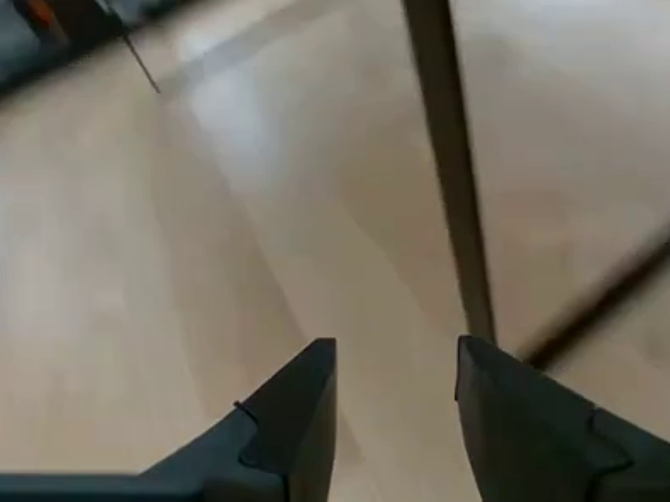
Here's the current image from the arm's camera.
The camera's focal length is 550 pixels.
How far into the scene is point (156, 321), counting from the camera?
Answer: Approximately 28.5cm
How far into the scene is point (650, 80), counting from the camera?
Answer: Approximately 29.0cm
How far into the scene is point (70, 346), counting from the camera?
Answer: Approximately 29.4cm
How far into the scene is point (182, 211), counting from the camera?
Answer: Approximately 36.0cm
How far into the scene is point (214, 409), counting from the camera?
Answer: Approximately 22.9cm
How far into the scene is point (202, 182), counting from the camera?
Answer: Approximately 37.7cm
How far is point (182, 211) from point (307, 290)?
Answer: Approximately 13.7cm
